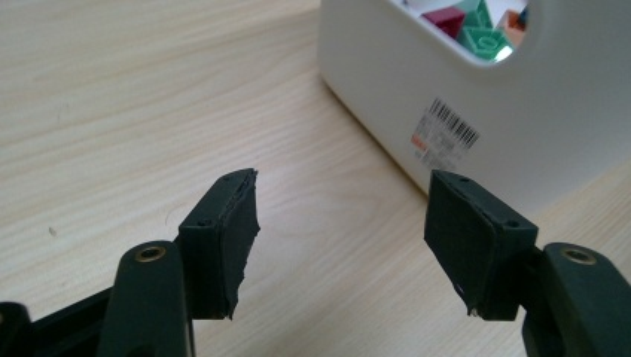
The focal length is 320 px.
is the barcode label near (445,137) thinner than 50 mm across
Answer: Yes.
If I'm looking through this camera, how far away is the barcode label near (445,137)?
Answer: ~142 mm.
